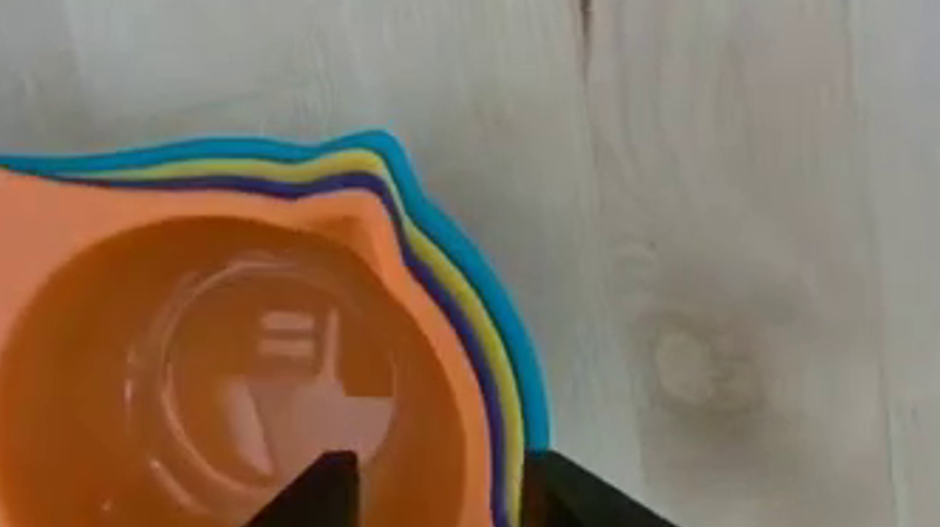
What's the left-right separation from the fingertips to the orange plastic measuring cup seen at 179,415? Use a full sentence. The left/right displacement of the orange plastic measuring cup seen at 179,415 relative to the tool tip is 3.8cm left.
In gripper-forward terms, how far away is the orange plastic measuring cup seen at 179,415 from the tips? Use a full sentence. Along the tool axis, the orange plastic measuring cup seen at 179,415 sits beyond the tool tip by 4.0cm.
